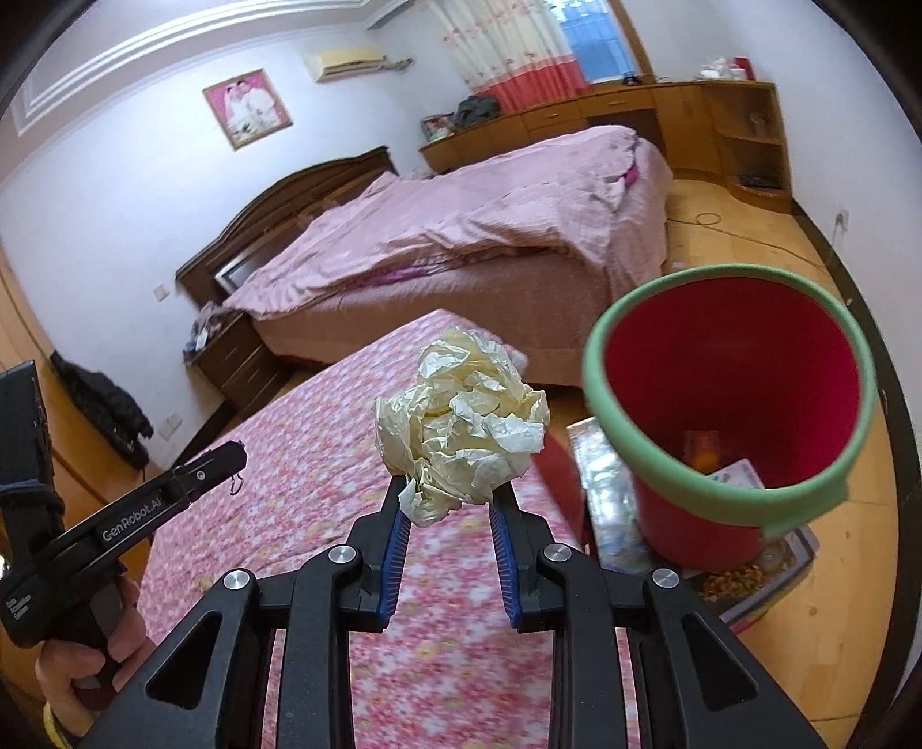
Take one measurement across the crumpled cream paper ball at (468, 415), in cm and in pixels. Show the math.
Physical size: about 5.3 cm
Edges: (399, 475), (518, 373)
Size in the image = sqrt((518 - 399)^2 + (475 - 373)^2) = 157 px
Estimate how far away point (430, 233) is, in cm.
89.7
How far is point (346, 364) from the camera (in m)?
0.46
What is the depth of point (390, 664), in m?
0.16
